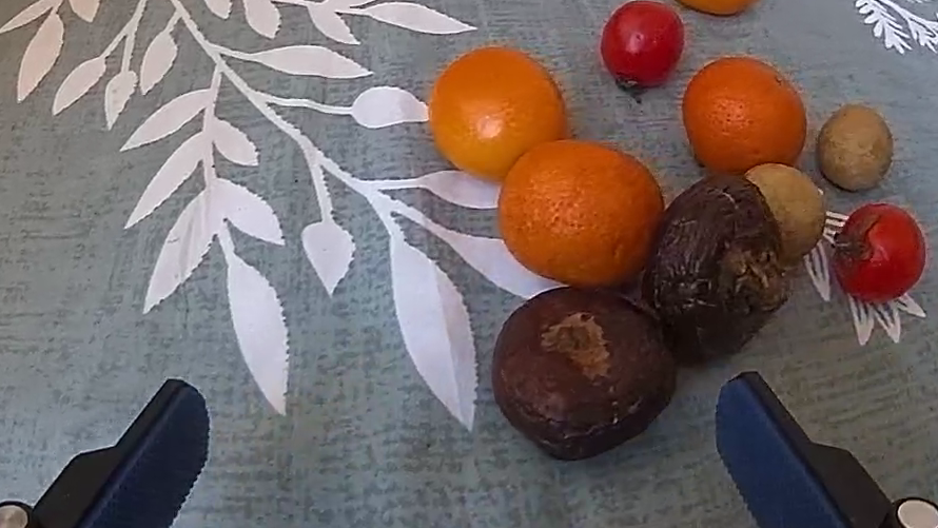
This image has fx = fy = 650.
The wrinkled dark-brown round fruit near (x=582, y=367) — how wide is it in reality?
3.7 centimetres

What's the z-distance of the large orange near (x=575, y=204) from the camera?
13.9 centimetres

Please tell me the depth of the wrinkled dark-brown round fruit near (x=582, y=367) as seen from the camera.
12.5 centimetres

